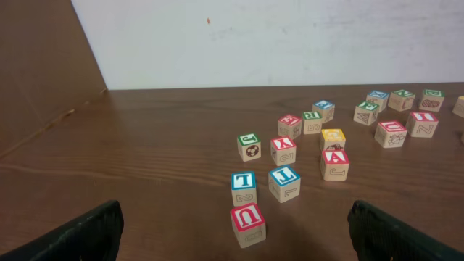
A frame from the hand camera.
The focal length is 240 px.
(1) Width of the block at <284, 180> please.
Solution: ~4.2 centimetres
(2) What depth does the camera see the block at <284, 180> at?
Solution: ~28.7 centimetres
